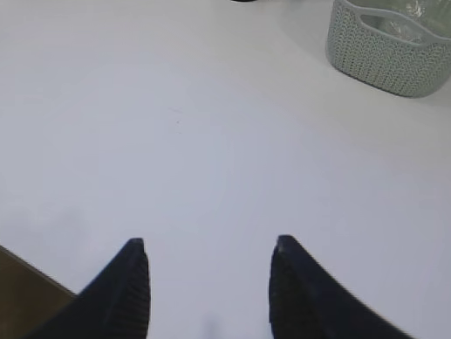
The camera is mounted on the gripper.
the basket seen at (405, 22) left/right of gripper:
right
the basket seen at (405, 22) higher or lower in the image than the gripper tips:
higher
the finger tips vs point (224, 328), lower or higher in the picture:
higher
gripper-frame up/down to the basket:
up 16 millimetres
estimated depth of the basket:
463 millimetres
